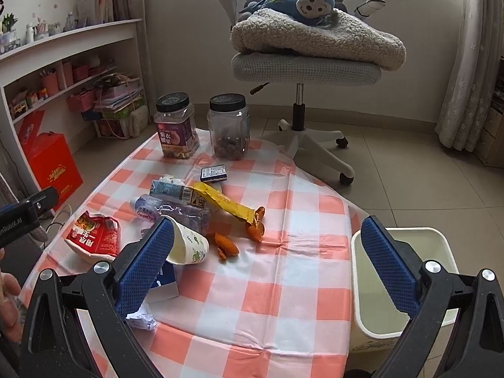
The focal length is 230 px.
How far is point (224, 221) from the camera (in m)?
0.43
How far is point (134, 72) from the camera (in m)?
1.30
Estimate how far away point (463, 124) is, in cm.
99.5
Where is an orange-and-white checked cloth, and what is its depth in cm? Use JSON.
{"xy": [257, 323], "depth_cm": 26.2}
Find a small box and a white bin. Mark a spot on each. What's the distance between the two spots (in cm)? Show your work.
Small box: at (213, 173), depth ≈ 48.6 cm
White bin: at (377, 325), depth ≈ 36.6 cm
Offset across the image ≈ 49.6 cm
Depth offset = 48.6 − 36.6 = 12.0 cm
Total distance = √(offset across the image² + depth offset²) = √(49.6² + 12.0²) = 51.0 cm
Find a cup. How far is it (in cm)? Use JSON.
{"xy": [191, 247], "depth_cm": 30.2}
